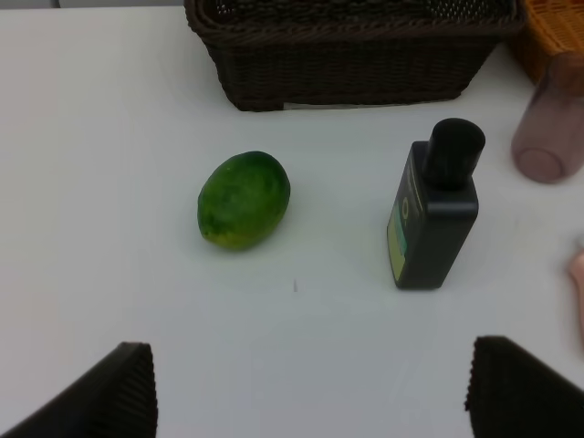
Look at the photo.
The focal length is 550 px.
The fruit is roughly 6.3 cm across.
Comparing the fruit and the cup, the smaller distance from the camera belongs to the fruit.
